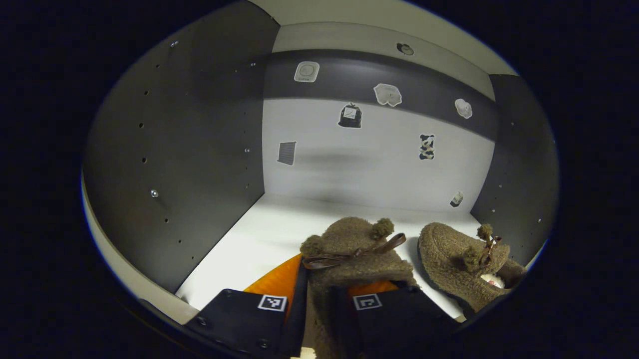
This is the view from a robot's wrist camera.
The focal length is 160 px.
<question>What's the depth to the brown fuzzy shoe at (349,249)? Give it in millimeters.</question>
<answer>112 mm</answer>
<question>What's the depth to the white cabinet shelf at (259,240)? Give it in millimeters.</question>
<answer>194 mm</answer>
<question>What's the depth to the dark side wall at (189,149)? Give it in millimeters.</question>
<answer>114 mm</answer>
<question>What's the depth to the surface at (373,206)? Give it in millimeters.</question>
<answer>306 mm</answer>
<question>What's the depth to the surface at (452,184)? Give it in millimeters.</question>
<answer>254 mm</answer>
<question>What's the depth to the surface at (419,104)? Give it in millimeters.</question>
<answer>199 mm</answer>
